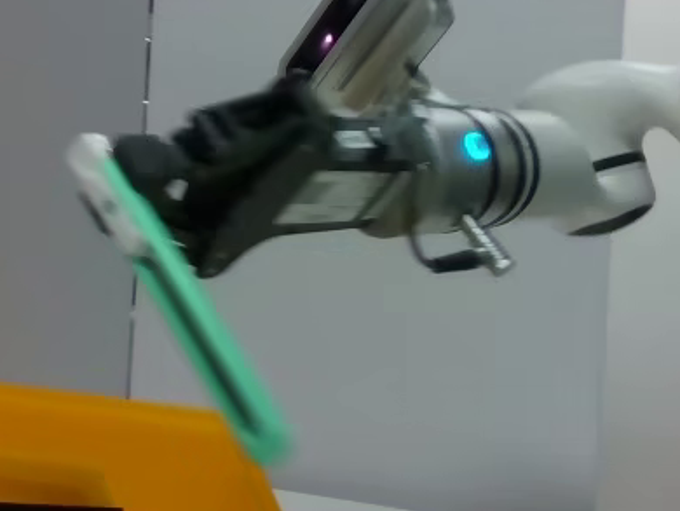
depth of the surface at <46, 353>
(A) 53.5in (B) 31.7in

B

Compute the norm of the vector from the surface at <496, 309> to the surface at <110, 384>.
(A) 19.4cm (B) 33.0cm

B

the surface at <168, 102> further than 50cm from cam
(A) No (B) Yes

B

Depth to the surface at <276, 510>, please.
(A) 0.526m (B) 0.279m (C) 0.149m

A

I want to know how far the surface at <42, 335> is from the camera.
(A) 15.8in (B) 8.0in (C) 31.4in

C

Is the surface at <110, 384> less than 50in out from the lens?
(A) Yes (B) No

A

